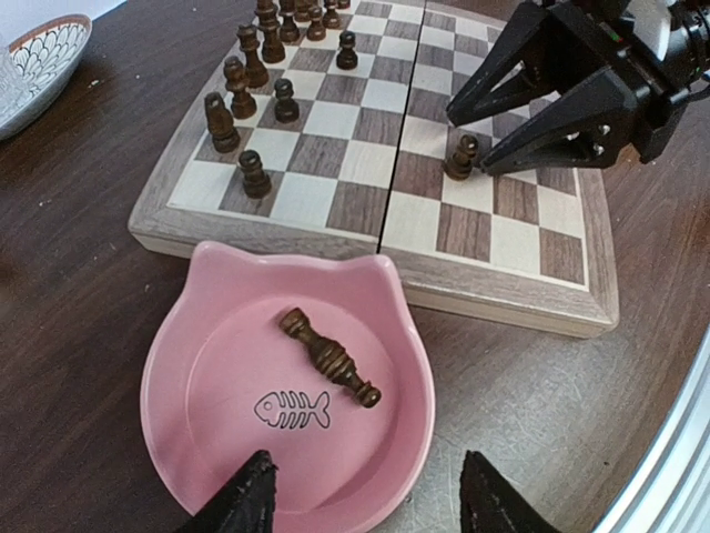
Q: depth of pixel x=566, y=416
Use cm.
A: About 18.1 centimeters
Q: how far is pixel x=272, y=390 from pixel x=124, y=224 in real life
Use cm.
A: About 14.8 centimeters
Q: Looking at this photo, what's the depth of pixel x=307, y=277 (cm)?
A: About 17.0 centimeters
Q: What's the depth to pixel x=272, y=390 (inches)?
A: About 6.7 inches
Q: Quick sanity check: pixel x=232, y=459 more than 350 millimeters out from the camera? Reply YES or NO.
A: NO
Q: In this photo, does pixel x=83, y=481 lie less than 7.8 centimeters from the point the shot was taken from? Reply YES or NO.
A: NO
